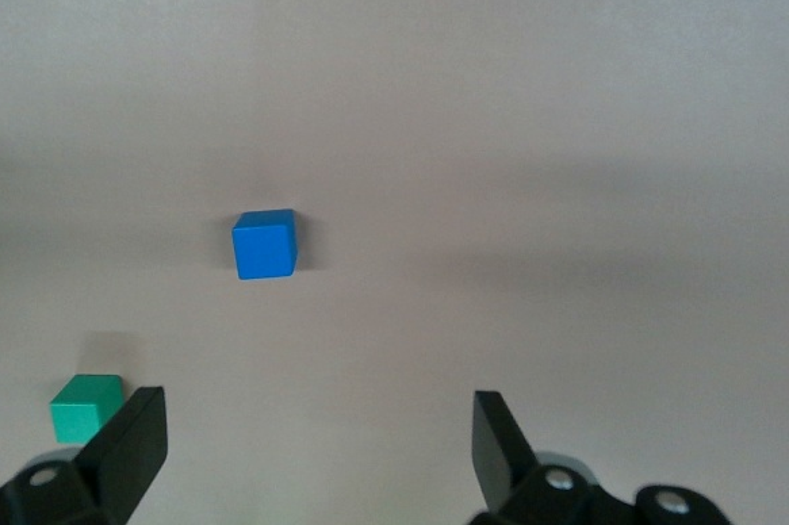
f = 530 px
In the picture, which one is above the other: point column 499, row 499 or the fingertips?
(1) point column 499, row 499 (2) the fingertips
(2)
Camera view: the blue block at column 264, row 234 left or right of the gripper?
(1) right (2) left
(2)
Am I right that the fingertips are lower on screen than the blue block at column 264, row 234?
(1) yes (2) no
(1)
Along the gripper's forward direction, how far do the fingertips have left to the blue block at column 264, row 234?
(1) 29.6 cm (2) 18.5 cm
(1)
